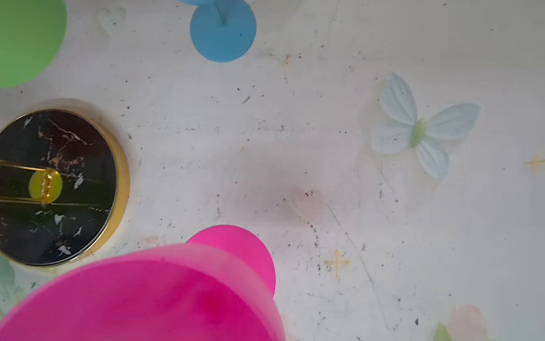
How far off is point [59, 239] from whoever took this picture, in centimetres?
34 cm.
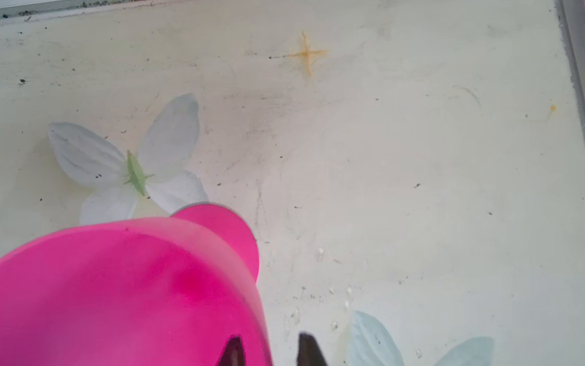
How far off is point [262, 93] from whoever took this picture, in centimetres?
25 cm.
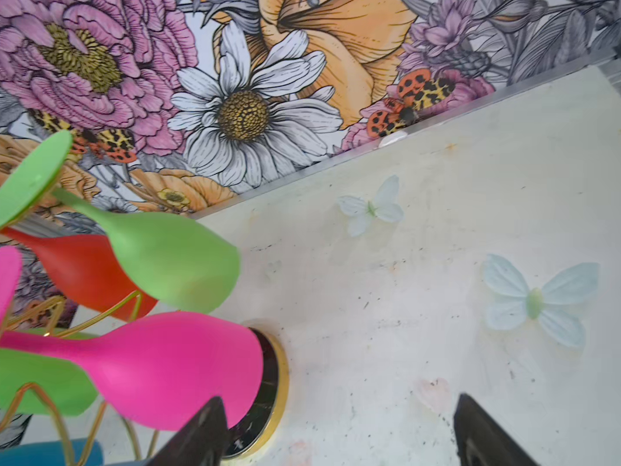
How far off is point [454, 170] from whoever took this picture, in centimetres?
40 cm.
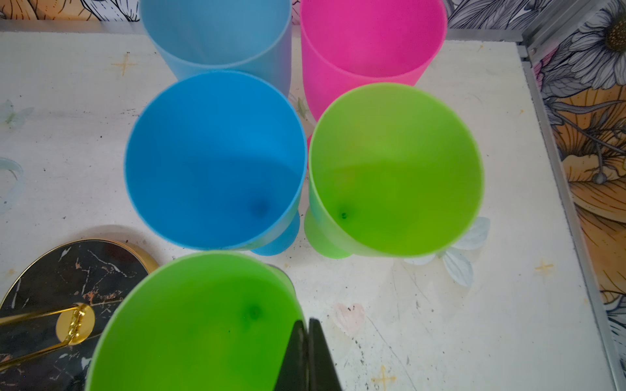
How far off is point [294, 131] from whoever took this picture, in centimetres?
12 cm.
